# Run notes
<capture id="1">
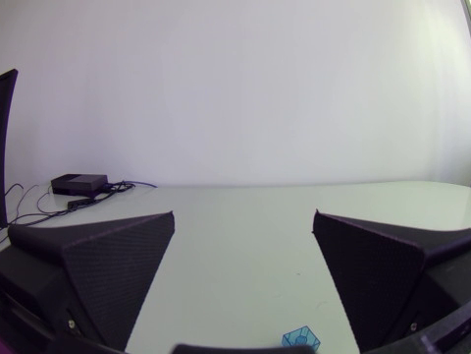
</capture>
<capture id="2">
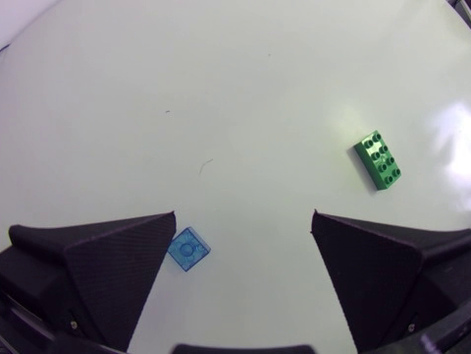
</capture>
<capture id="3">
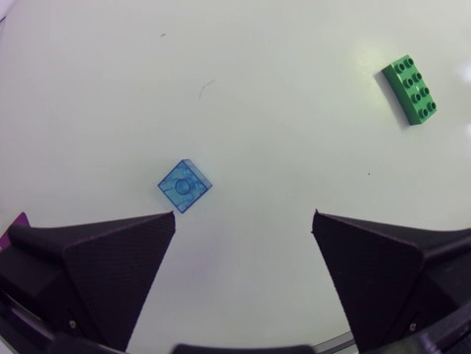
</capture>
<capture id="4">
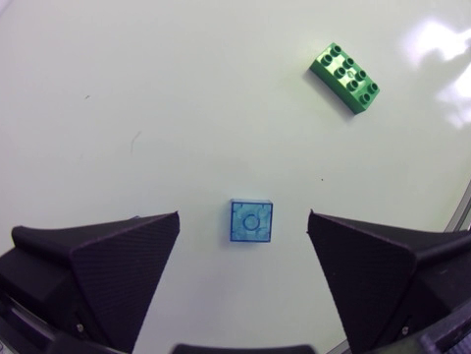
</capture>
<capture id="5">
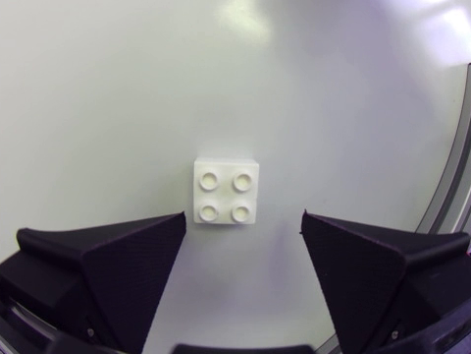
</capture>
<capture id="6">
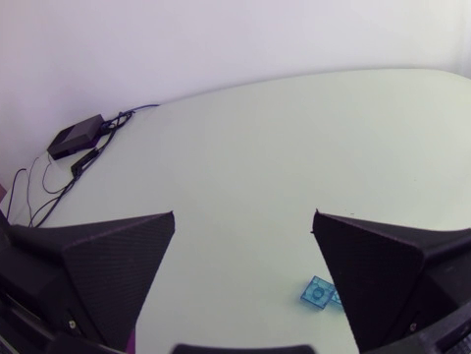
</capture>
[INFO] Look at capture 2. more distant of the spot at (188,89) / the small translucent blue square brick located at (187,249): The spot at (188,89)
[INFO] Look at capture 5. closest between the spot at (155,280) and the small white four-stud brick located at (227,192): The spot at (155,280)
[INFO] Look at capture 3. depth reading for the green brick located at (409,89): 14.6 cm
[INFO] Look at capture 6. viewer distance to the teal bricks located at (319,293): 21.7 cm
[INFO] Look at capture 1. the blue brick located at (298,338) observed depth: 19.4 cm
